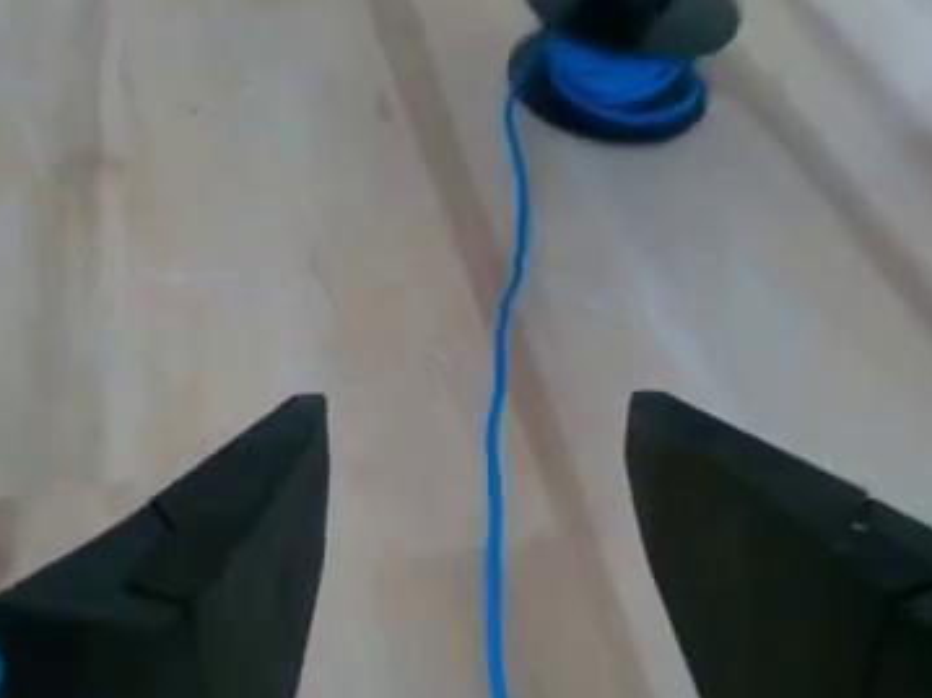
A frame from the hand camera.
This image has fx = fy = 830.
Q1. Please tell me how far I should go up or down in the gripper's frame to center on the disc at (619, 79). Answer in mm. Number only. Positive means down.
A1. -28

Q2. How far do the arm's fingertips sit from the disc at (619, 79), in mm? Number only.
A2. 182

